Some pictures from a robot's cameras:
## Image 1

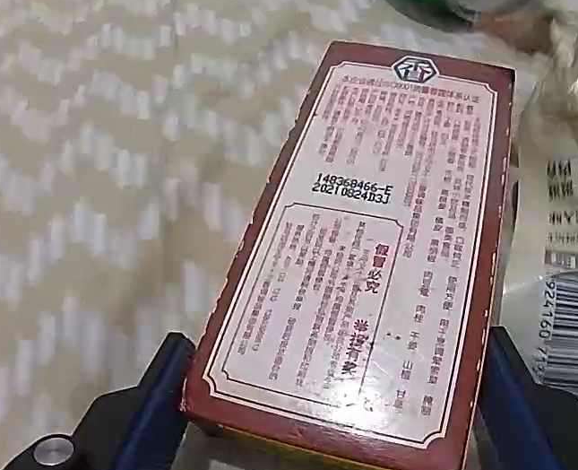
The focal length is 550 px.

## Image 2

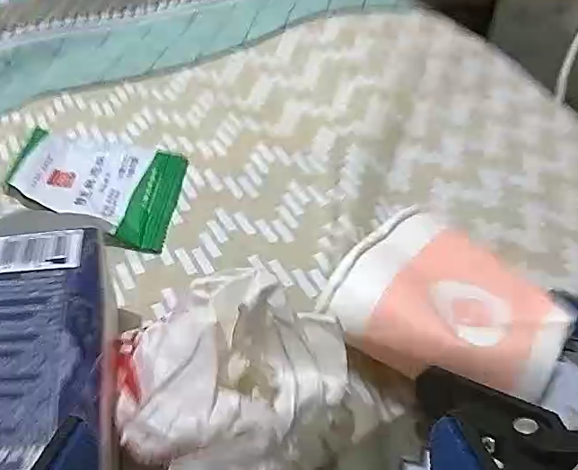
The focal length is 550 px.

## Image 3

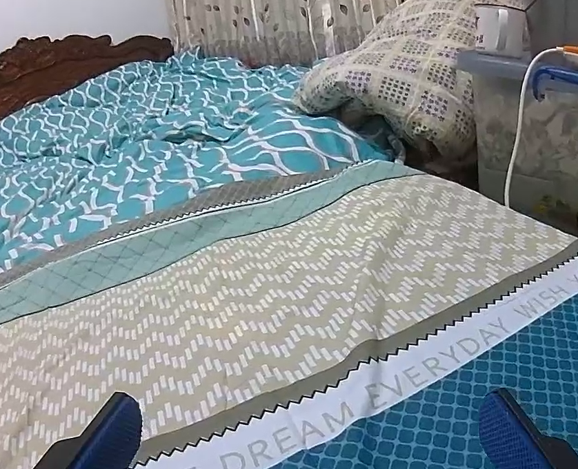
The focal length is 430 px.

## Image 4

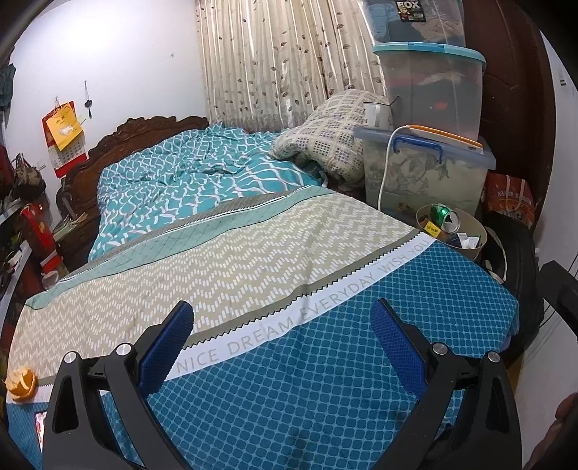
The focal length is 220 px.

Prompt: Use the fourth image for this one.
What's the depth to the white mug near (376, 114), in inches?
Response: 20.6 inches

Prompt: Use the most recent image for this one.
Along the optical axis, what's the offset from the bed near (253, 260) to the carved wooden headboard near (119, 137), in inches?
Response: 41.6 inches

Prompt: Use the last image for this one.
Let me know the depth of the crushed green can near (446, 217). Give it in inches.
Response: 16.3 inches

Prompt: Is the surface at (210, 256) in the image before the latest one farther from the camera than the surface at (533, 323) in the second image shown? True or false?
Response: True

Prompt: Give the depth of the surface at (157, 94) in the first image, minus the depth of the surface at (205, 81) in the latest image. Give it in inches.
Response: -64.4 inches

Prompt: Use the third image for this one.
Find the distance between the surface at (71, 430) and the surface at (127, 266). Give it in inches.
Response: 10.6 inches

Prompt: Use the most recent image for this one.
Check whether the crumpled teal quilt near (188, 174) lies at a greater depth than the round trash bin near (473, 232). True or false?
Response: True

